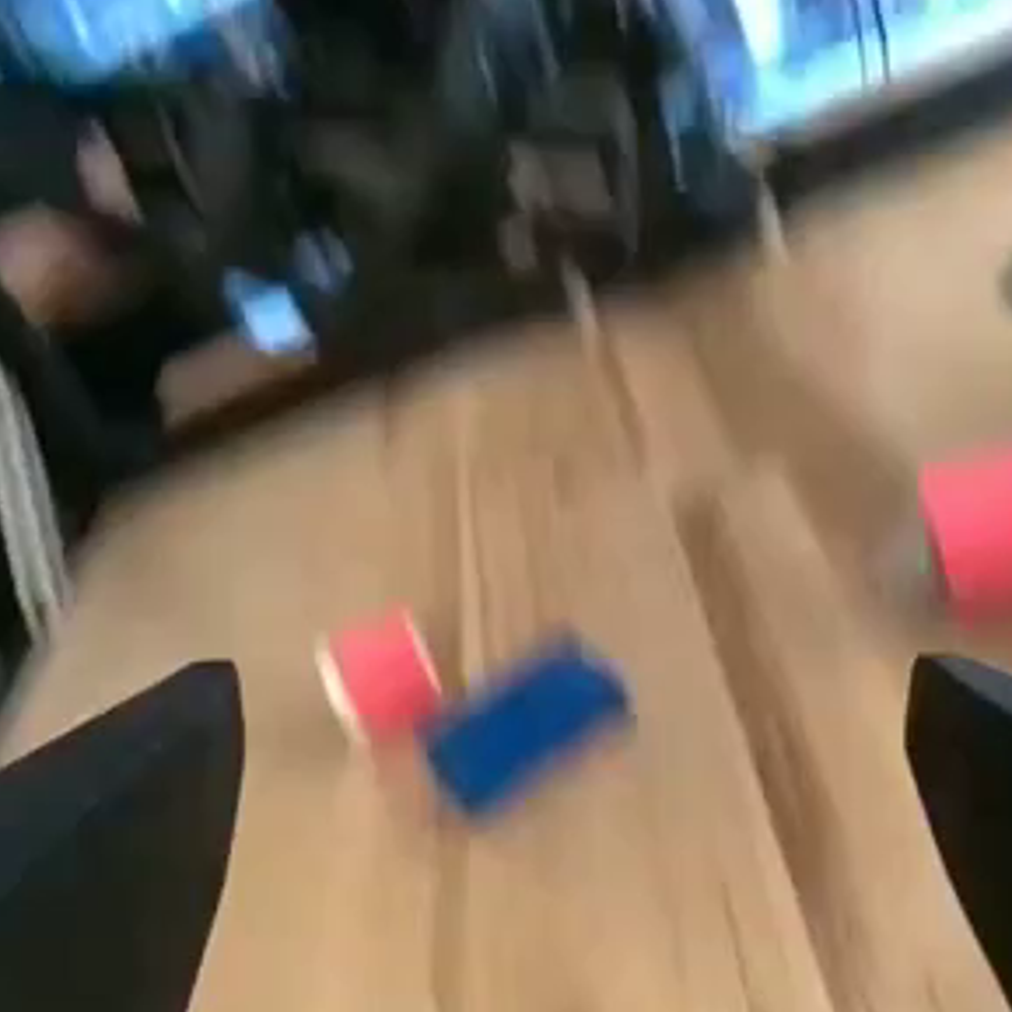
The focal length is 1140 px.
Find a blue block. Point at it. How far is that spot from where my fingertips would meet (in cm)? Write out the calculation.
Where the fingertips would meet: at (601, 701), depth ≈ 10.9 cm
Blue block: at (513, 730), depth ≈ 35.1 cm
Forward = object depth - fingertip depth = 35.1 - 10.9 = 24.2 cm
Right of the fingertips ≈ -0.4 cm
Down from the fingertips ≈ 5.0 cm
Straight-line distance = √(forward² + right² + down²) = √(24.2² + (-0.4)² + 5.0²) = 24.7 cm
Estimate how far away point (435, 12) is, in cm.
35.5
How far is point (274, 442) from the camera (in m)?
0.646
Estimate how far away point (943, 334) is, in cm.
45.3
